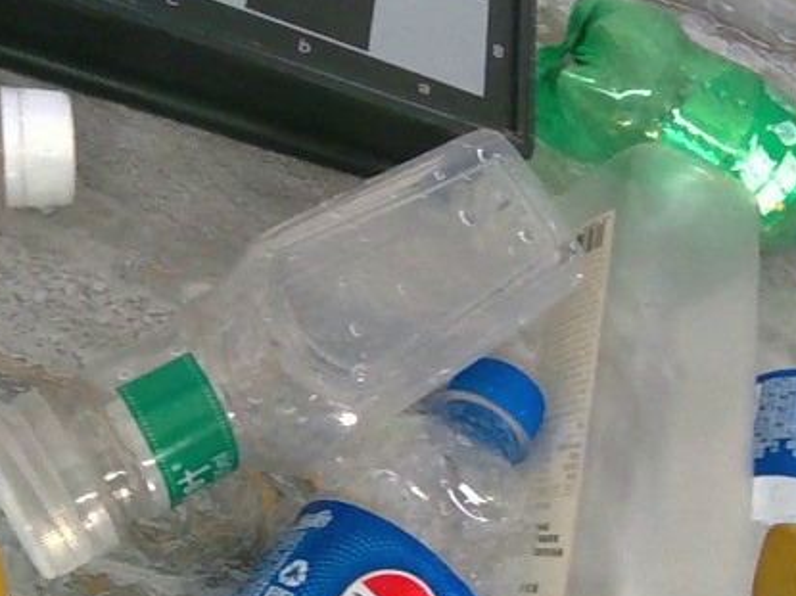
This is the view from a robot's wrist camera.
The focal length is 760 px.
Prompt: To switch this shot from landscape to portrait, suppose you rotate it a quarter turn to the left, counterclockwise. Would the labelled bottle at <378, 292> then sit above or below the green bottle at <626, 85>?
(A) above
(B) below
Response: B

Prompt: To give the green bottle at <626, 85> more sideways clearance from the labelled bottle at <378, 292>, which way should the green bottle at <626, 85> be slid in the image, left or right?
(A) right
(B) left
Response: A

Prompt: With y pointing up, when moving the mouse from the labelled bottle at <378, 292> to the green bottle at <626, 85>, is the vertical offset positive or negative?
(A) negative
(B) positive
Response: B

